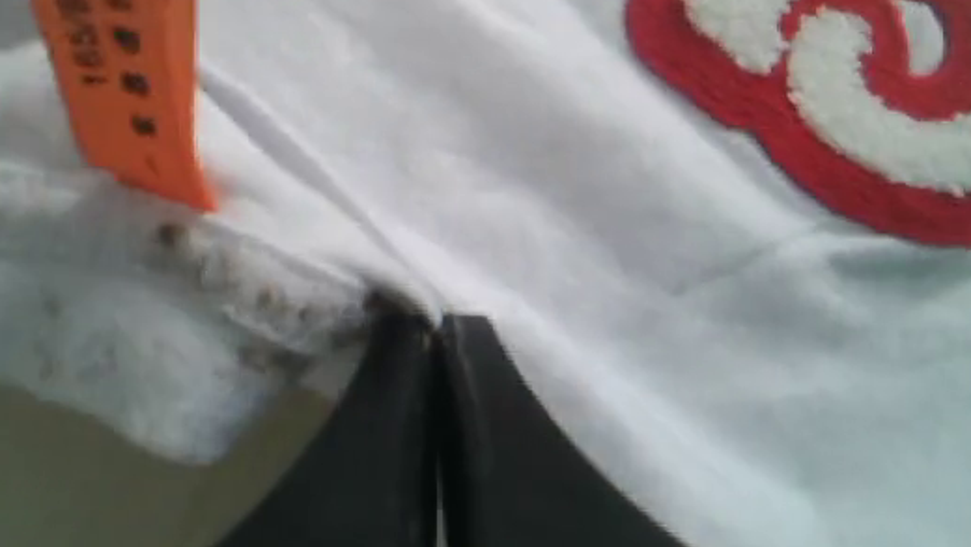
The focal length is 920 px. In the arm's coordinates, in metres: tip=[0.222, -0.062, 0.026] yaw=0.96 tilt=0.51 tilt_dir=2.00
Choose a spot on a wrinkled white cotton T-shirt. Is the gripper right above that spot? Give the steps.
Wrinkled white cotton T-shirt: at (437, 124)
Spot straight below the gripper: (371, 341)
Gap right in the picture ≈ 0.012 m
Gap up in the picture ≈ 0.038 m
Picture right, in the arm's axes = (cos(yaw), sin(yaw)) = (cos(0.96), sin(0.96)) = (0.574, 0.819)
Picture up, in the arm's axes = (-sin(yaw), cos(yaw)) = (-0.819, 0.574)
Move = gap right × picture right + gap up × picture up = 0.012 × (0.574, 0.819) + 0.038 × (-0.819, 0.574) = (-0.024, 0.032) m
New position = tip + move = (0.222, -0.062) + (-0.024, 0.032) = (0.198, -0.030) m
Distance to move = √((-0.024)² + 0.032²) = 0.040 m
Lined up (within 0.02 m)? 0.040 ≥ 0.02, so no
